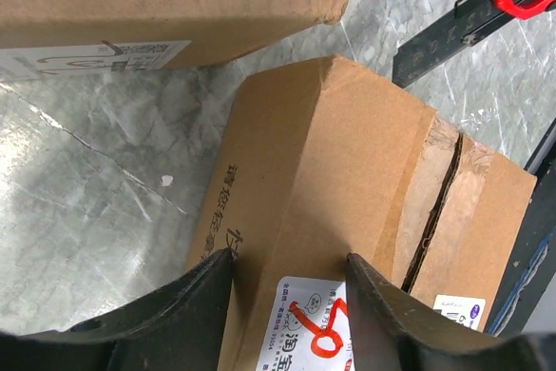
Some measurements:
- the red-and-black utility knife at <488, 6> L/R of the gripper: right
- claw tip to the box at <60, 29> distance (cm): 10
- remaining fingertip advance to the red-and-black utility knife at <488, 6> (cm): 6
